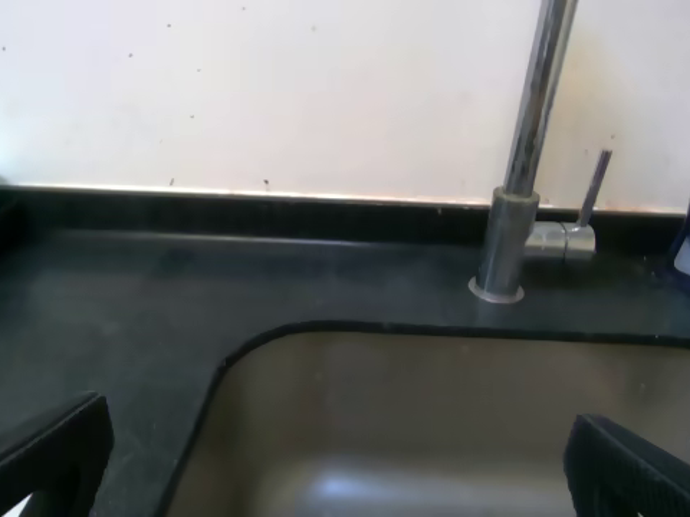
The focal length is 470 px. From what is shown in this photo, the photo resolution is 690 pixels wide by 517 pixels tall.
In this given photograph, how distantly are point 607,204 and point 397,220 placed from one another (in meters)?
0.218

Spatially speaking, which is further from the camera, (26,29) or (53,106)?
(53,106)

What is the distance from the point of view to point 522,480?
0.291 meters

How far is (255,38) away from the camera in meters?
0.421

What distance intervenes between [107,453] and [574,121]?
1.571 feet

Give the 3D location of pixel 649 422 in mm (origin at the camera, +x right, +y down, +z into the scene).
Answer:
(222, 121, 344)

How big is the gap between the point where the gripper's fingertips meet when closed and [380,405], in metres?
0.260

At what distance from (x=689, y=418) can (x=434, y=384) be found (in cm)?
18.7

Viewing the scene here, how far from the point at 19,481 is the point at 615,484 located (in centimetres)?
9.8

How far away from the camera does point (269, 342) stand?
1.177 feet

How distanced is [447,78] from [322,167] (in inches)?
5.67

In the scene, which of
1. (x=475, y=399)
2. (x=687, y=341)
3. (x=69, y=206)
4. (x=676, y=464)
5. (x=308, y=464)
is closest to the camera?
(x=676, y=464)

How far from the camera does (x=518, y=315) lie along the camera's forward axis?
0.392 m

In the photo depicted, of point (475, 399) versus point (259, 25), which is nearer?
point (475, 399)

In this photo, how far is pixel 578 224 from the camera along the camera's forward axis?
15.83 inches

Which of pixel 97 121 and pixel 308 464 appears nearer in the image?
pixel 308 464

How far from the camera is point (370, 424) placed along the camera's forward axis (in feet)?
1.089

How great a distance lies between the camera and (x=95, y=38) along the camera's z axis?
1.387 feet

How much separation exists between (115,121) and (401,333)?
34.2 cm

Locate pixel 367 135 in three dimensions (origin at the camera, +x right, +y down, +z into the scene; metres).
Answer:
(0.021, -0.119, 0.459)

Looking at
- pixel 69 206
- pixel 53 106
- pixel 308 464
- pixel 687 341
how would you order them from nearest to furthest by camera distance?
pixel 308 464
pixel 687 341
pixel 53 106
pixel 69 206

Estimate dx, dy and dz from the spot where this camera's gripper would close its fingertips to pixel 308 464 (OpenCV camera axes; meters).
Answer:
(-0.023, 0.098, 0.205)

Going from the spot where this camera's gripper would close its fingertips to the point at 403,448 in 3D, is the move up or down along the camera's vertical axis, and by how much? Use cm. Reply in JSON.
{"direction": "down", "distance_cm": 9.2}

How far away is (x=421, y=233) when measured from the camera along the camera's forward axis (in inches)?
19.20

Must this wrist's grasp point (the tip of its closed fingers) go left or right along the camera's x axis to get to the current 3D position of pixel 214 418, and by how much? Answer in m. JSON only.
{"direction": "left", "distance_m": 0.082}

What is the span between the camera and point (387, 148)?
1.523ft

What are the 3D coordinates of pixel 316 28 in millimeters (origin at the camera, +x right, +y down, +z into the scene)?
(-25, -204, 417)
